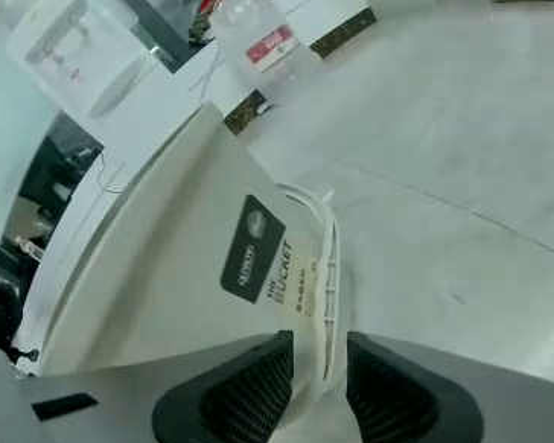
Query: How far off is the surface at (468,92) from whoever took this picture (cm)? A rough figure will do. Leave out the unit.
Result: 29
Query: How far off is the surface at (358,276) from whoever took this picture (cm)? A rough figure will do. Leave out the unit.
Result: 26
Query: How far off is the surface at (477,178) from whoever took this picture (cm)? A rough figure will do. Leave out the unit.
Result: 21
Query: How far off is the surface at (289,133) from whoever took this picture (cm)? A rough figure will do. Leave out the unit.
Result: 67
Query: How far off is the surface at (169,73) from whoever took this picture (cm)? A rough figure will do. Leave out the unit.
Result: 63
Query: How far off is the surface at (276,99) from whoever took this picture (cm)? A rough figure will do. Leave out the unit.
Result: 91
